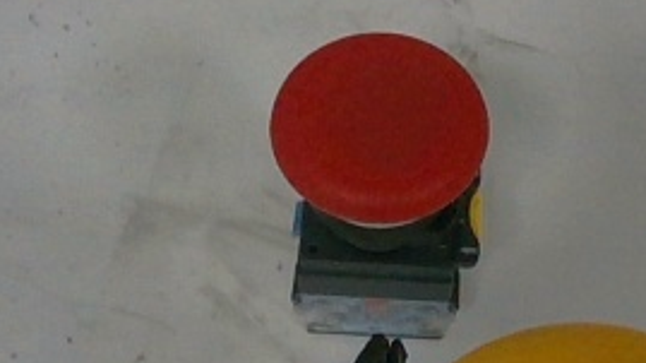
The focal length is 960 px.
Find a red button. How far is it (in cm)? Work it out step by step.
Position in the image: (380, 121)
Edge pixels: (272, 129), (488, 129)
Apparent size = 488 - 272 = 216 px
Real size ≈ 3.7 cm
Depth = focal length · real size / apparent size = 960 · 3.7 / 216 = 16.4 cm
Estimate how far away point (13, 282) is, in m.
0.222
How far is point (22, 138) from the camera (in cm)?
24.0
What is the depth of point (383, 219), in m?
0.159
